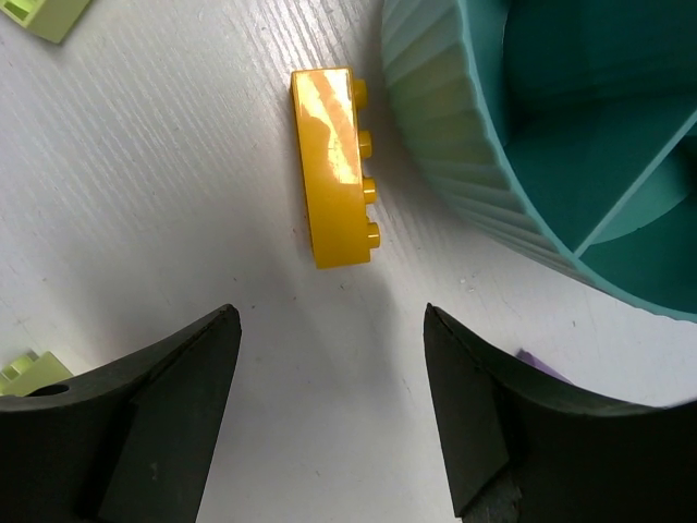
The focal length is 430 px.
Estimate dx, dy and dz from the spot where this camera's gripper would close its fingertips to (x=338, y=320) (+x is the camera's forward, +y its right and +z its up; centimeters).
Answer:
(3.6, 0.2, -0.6)

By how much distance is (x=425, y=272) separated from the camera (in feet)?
0.607

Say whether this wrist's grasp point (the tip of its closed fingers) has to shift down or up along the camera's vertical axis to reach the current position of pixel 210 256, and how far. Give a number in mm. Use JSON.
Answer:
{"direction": "up", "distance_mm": 21}

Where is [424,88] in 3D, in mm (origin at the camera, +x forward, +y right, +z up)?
(99, 18, 42)

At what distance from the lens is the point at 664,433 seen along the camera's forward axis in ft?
0.137

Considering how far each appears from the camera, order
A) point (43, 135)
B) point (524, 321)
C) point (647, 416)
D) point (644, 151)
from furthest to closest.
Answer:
point (524, 321) → point (43, 135) → point (644, 151) → point (647, 416)

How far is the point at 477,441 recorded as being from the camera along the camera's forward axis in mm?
90

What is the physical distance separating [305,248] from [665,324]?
0.183 meters

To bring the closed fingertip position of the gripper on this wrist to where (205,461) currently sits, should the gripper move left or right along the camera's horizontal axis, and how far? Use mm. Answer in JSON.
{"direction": "left", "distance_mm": 33}

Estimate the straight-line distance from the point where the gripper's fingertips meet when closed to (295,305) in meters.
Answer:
0.035

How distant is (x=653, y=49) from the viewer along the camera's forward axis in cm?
8.8

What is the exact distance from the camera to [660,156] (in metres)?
0.085

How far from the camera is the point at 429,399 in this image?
7.96 inches

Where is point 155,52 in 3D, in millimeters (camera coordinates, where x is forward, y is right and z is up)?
(149, -68, 76)

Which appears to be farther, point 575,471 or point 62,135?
point 62,135

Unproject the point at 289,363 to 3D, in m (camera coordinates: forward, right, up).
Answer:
(0.187, -0.026, -0.042)

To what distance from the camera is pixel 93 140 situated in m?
0.153

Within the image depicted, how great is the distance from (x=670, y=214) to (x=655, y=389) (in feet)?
0.362

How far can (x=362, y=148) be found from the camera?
140mm

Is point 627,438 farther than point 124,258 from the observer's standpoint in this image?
No

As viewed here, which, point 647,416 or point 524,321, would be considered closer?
point 647,416

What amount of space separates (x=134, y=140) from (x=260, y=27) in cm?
6.1

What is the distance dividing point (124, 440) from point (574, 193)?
0.346 ft

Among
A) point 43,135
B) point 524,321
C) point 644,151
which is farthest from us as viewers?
point 524,321

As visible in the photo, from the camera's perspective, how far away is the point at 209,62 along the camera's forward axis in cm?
15.2

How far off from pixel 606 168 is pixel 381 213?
93 millimetres

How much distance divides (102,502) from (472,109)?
9.5cm
